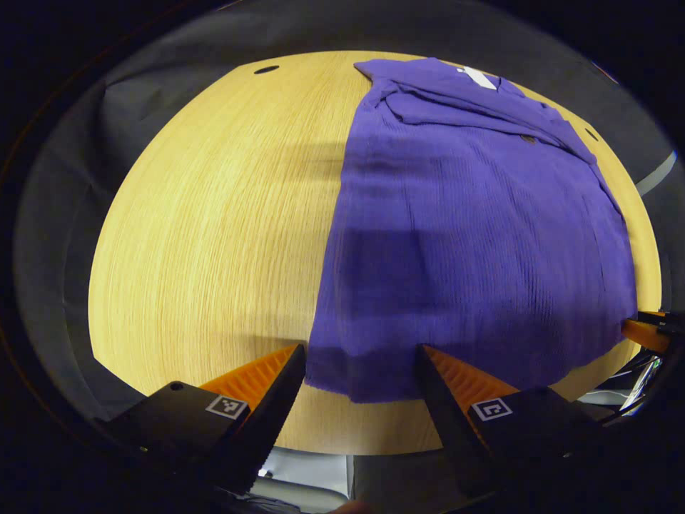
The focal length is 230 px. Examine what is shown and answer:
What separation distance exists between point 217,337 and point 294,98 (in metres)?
0.34

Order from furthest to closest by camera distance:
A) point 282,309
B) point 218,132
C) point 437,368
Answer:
point 218,132 > point 282,309 > point 437,368

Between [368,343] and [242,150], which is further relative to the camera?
[242,150]

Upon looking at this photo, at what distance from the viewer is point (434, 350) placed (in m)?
0.13

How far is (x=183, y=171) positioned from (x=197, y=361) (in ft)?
0.82

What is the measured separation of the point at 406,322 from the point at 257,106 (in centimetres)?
36.0

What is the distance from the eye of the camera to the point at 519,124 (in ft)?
0.62

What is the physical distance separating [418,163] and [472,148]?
0.07 m

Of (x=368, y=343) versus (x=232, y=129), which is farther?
(x=232, y=129)

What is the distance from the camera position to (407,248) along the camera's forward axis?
0.16 meters

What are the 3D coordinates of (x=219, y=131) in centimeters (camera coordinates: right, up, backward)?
(-17.3, 19.7, -23.7)

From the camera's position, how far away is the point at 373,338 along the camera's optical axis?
0.469 ft

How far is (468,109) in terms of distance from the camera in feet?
0.68

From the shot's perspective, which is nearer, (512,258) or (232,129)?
(512,258)

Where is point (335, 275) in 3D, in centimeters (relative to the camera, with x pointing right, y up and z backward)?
(-0.5, -1.5, -16.4)

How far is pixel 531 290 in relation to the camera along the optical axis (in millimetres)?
131

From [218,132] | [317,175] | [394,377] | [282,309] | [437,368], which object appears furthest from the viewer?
[218,132]

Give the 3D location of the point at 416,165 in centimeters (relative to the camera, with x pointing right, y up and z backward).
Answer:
(6.7, 9.6, -18.7)

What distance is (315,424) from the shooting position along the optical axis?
136 mm

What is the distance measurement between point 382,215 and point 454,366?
0.13 metres

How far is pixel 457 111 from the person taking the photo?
0.675ft

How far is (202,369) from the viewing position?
0.513 feet

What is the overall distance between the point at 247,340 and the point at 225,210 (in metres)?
0.14
